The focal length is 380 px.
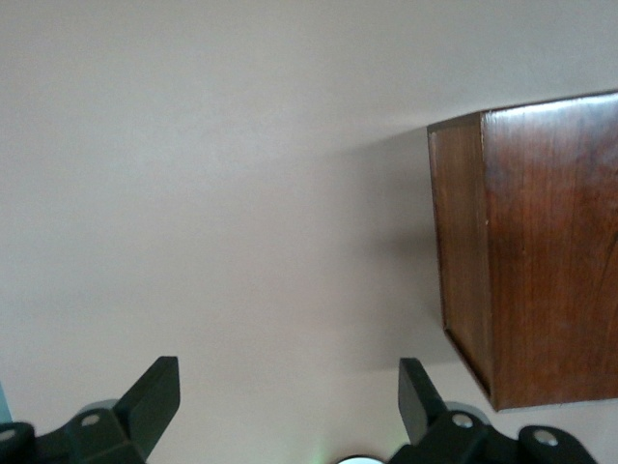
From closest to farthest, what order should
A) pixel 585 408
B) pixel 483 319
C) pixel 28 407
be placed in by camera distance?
pixel 483 319 < pixel 585 408 < pixel 28 407

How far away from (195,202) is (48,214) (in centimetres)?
26.0

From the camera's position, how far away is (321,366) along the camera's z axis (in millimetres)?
671

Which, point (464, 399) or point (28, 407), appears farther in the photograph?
point (28, 407)

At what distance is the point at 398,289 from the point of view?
2.079 feet

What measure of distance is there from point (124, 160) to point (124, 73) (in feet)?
0.443

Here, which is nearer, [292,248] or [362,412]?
[292,248]

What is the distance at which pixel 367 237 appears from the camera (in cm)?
61.8

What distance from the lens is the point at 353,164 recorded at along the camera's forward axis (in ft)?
1.950

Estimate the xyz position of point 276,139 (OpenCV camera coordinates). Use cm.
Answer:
(-5.6, -15.3, 59.3)

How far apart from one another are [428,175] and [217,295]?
406 mm

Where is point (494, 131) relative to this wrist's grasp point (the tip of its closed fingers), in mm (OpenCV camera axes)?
(193, -166, 208)

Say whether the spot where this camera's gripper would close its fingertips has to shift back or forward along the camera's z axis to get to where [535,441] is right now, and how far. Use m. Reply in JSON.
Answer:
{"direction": "back", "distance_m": 0.069}

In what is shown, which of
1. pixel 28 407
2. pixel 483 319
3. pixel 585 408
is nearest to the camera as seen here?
pixel 483 319

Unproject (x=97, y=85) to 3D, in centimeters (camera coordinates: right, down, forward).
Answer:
(-34.1, -23.9, 58.9)

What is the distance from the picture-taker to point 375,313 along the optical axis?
2.115 feet

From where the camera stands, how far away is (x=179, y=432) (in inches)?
28.14

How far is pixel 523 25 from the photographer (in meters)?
0.541

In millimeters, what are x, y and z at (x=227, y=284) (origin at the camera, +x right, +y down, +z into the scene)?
(-146, 84, 648)

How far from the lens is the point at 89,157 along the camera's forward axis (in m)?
0.613

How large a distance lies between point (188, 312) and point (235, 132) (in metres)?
0.322

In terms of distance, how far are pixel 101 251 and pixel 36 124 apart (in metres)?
0.230

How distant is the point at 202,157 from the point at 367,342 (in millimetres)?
421

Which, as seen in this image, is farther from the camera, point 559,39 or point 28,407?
point 28,407

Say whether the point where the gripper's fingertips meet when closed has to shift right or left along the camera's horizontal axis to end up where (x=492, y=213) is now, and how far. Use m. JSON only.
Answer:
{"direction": "right", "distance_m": 0.199}

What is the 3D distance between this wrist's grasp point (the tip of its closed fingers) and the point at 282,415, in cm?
59.9

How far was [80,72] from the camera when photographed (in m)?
0.586
